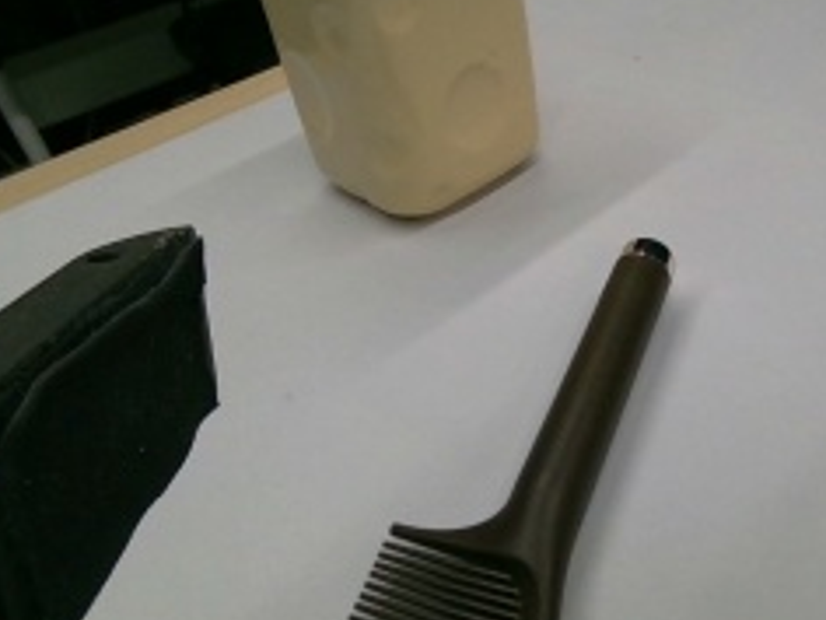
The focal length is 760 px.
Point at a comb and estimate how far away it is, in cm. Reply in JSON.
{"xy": [554, 478], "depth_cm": 18.5}
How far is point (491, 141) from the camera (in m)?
0.310
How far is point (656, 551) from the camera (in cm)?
18.2
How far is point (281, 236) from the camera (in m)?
0.317
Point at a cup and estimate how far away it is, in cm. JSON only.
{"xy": [404, 43], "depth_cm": 26.3}
